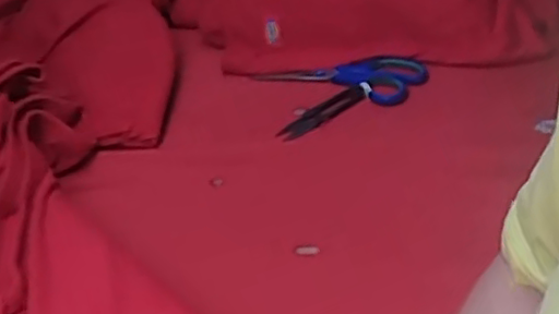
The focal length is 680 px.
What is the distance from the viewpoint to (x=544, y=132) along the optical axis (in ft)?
2.005

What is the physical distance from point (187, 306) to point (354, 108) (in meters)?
0.273

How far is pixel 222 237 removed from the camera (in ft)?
1.839

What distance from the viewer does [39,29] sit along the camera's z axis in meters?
0.813

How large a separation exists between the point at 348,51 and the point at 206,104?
0.163 meters

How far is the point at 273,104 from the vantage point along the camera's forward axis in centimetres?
69.5

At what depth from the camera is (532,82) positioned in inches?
25.79

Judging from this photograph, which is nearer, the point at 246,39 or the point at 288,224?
the point at 288,224

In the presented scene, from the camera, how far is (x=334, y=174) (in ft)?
1.982

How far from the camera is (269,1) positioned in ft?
2.562

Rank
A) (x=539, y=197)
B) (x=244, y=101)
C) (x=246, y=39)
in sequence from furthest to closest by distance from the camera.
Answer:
(x=246, y=39) → (x=244, y=101) → (x=539, y=197)

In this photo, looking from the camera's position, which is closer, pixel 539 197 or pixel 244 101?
pixel 539 197

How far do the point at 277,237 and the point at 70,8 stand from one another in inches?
17.37

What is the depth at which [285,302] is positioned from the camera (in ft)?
1.681

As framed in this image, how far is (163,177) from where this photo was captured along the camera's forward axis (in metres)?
0.623

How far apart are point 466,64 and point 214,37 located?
294mm

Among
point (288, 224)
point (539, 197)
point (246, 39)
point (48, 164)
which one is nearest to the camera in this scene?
point (539, 197)

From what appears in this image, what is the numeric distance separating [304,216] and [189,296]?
11.9 cm

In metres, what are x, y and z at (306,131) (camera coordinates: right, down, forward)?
(0.026, -0.025, 0.660)

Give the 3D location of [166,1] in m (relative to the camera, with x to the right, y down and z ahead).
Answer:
(-0.143, -0.197, 0.856)

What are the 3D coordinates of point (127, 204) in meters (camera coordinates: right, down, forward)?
(-0.133, 0.041, 0.607)

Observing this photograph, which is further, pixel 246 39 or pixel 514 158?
pixel 246 39

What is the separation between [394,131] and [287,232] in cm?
16.3
